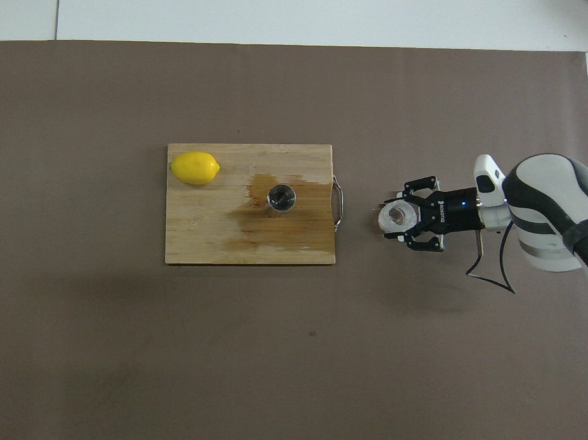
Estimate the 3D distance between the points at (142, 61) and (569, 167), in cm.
77.6
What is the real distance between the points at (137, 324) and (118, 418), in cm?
17.6
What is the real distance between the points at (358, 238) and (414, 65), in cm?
39.5
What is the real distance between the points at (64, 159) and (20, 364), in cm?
40.7
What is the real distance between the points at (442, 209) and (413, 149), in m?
0.17
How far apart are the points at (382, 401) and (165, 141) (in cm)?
66.9
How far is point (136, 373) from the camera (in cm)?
83.8
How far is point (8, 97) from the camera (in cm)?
91.3
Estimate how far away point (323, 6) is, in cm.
95.3
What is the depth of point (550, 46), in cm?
93.2
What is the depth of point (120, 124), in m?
0.90
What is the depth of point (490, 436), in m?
0.82
